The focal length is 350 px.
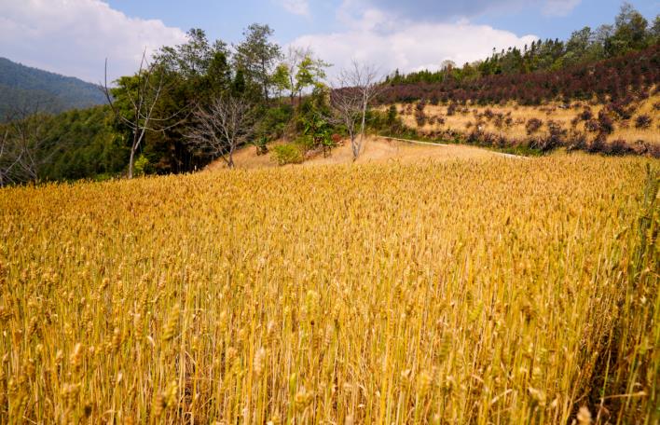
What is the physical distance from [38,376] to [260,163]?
119ft

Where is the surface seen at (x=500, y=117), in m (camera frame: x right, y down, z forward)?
(15.20, -8.45, 31.55)

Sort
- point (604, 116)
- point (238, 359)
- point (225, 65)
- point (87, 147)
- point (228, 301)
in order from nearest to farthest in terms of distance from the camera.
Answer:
1. point (238, 359)
2. point (228, 301)
3. point (604, 116)
4. point (225, 65)
5. point (87, 147)

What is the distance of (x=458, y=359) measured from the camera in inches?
75.9

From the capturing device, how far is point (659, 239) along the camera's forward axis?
103 inches

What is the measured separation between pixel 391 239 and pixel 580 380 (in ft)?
7.80

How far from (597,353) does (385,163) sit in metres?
13.6

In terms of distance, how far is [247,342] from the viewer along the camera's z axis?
2.48 m

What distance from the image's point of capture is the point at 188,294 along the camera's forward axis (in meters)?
2.80

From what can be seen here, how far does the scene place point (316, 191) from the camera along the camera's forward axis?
8273 mm

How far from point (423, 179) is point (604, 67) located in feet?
120

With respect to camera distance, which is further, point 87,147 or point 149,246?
point 87,147

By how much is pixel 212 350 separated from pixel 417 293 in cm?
168

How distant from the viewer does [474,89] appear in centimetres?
4159

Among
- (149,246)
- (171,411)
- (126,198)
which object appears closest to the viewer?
(171,411)

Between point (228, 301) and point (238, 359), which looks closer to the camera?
point (238, 359)

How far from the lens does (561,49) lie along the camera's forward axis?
6744 centimetres

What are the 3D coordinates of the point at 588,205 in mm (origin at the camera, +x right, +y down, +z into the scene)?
(3832, -104, 5230)

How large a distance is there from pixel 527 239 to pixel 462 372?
2.14 metres

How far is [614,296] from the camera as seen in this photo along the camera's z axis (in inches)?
104

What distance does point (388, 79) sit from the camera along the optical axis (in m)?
52.1

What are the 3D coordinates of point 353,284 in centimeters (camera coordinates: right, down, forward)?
(21, 65, 318)

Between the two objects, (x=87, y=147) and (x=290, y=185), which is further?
(x=87, y=147)
